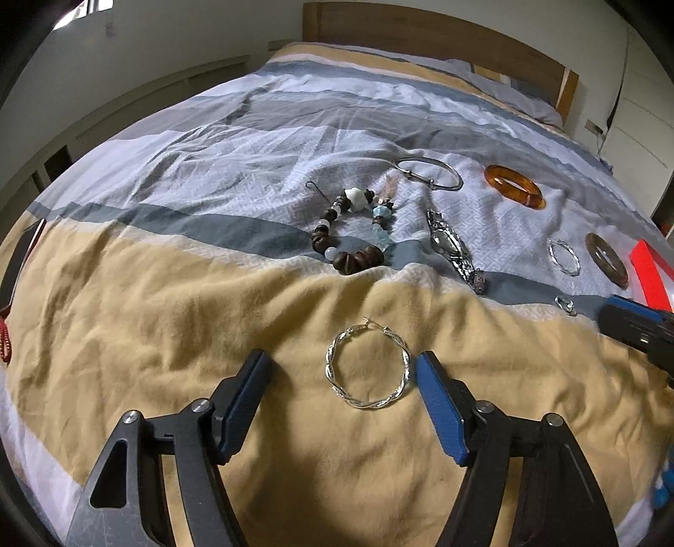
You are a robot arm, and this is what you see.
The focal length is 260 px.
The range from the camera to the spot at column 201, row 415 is 69 millimeters.
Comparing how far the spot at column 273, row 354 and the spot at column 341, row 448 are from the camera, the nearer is the spot at column 341, row 448.
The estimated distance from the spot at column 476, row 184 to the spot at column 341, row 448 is 249 millimeters.
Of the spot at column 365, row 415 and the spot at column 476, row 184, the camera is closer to the spot at column 365, row 415.
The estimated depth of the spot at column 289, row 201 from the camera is 166 millimeters.
